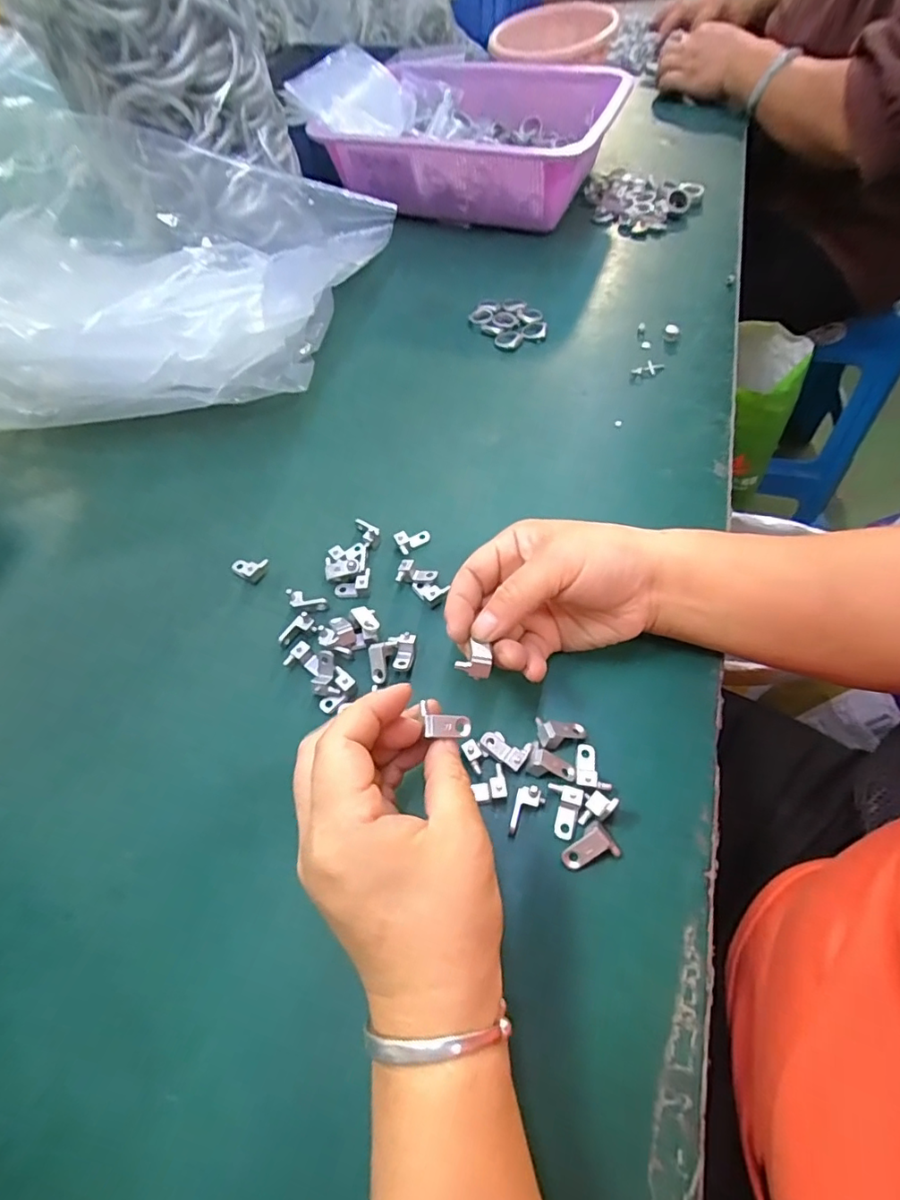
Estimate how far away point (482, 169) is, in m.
0.55
